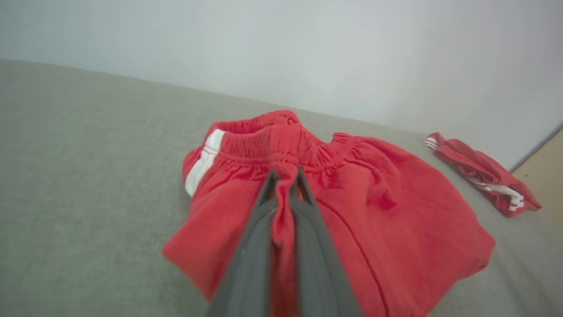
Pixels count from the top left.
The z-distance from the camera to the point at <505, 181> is 34.2 centimeters.
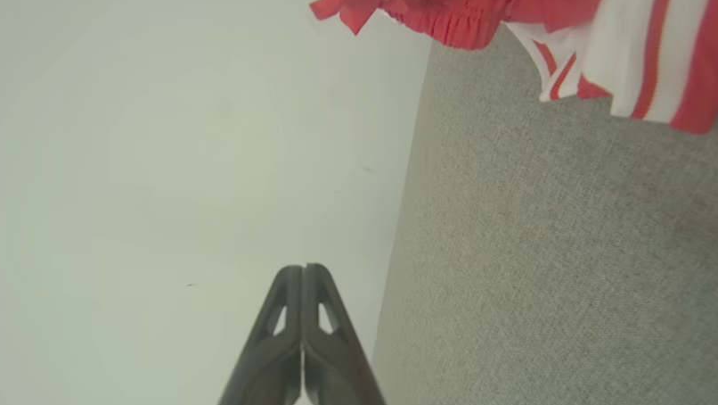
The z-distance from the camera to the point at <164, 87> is 50.1 centimeters.
